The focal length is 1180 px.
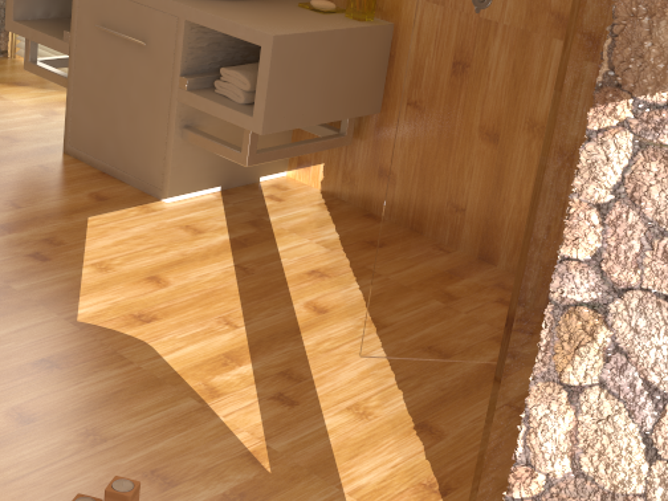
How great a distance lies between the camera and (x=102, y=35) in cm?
339

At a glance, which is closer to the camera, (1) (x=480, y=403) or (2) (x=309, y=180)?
(1) (x=480, y=403)

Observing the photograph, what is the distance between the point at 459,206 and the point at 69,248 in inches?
41.6

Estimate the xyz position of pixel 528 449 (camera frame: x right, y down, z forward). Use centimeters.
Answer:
(29, 30, 175)

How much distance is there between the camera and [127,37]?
3.29 m

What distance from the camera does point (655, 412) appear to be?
160 centimetres

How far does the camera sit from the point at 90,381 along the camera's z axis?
94.2 inches

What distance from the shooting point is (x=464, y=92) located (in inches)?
93.7

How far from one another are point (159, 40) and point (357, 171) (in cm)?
71

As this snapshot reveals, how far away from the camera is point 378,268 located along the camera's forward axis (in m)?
2.51

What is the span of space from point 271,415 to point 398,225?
1.56ft

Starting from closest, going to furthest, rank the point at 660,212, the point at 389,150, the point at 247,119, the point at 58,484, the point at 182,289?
the point at 660,212 → the point at 58,484 → the point at 182,289 → the point at 247,119 → the point at 389,150

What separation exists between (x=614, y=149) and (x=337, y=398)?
107 centimetres

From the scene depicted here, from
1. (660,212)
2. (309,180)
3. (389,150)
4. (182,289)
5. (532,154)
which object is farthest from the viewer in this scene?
(309,180)

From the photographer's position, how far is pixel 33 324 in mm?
2582

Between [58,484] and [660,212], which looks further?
[58,484]

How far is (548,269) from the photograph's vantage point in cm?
167

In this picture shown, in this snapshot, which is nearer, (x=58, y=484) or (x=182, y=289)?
(x=58, y=484)

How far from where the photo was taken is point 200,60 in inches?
128

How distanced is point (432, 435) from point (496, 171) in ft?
1.84

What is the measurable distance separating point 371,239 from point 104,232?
0.74 meters

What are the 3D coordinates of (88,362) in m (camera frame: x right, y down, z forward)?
(-0.51, 0.23, 2.46)

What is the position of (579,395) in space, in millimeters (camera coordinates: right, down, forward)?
(350, 206, 1675)
